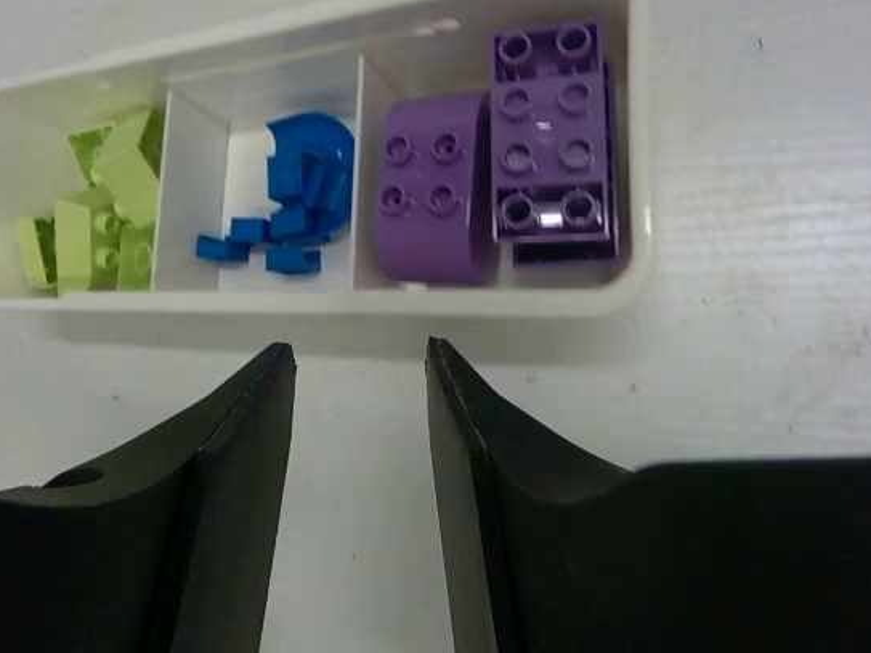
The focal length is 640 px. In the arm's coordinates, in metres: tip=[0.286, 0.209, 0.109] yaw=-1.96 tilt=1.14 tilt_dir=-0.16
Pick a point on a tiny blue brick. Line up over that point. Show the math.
Tiny blue brick: at (215, 251)
Going straight down, the gripper lands at: (477, 372)
Error right in the picture: about -0.100 m
Error up in the picture: about 0.052 m
Picture right, in the arm's axes = (cos(yaw), sin(yaw)) = (cos(-1.96), sin(-1.96)) = (-0.379, -0.925)
Picture up, in the arm's axes = (-sin(yaw), cos(yaw)) = (0.925, -0.379)
Move = error right * picture right + error up * picture up = -0.100 * (-0.379, -0.925) + 0.052 * (0.925, -0.379) = (0.086, 0.073) m
New position = tip + move = (0.286, 0.209) + (0.086, 0.073) = (0.372, 0.282) m
Distance to move = sqrt(0.086^2 + 0.073^2) = 0.113 m
Already lined up (within 0.02 m)? 0.113 >= 0.02, so no
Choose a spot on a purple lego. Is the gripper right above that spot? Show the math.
Purple lego: at (433, 235)
Going straight down, the gripper lands at: (477, 372)
Error right in the picture: about 0.003 m
Error up in the picture: about 0.039 m
Picture right, in the arm's axes = (cos(yaw), sin(yaw)) = (cos(-1.96), sin(-1.96)) = (-0.379, -0.925)
Picture up, in the arm's axes = (-sin(yaw), cos(yaw)) = (0.925, -0.379)
Move = error right * picture right + error up * picture up = 0.003 * (-0.379, -0.925) + 0.039 * (0.925, -0.379) = (0.035, -0.018) m
New position = tip + move = (0.286, 0.209) + (0.035, -0.018) = (0.321, 0.191) m
Distance to move = sqrt(0.035^2 + (-0.018)^2) = 0.039 m
Lined up (within 0.02 m)? 0.039 >= 0.02, so no
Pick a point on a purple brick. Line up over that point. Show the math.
Purple brick: at (559, 50)
Going straight down, the gripper lands at: (477, 372)
Error right in the picture: about 0.045 m
Error up in the picture: about 0.085 m
Picture right, in the arm's axes = (cos(yaw), sin(yaw)) = (cos(-1.96), sin(-1.96)) = (-0.379, -0.925)
Picture up, in the arm's axes = (-sin(yaw), cos(yaw)) = (0.925, -0.379)
Move = error right * picture right + error up * picture up = 0.045 * (-0.379, -0.925) + 0.085 * (0.925, -0.379) = (0.062, -0.074) m
New position = tip + move = (0.286, 0.209) + (0.062, -0.074) = (0.348, 0.135) m
Distance to move = sqrt(0.062^2 + (-0.074)^2) = 0.097 m
Already lined up (within 0.02 m)? 0.097 >= 0.02, so no
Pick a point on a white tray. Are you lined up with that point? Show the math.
White tray: at (352, 55)
Going straight down, the gripper lands at: (477, 372)
Error right in the picture: about -0.024 m
Error up in the picture: about 0.106 m
Picture right, in the arm's axes = (cos(yaw), sin(yaw)) = (cos(-1.96), sin(-1.96)) = (-0.379, -0.925)
Picture up, in the arm's axes = (-sin(yaw), cos(yaw)) = (0.925, -0.379)
Move = error right * picture right + error up * picture up = -0.024 * (-0.379, -0.925) + 0.106 * (0.925, -0.379) = (0.107, -0.018) m
New position = tip + move = (0.286, 0.209) + (0.107, -0.018) = (0.393, 0.191) m
Distance to move = sqrt(0.107^2 + (-0.018)^2) = 0.109 m
Lined up (within 0.02 m)? 0.109 >= 0.02, so no
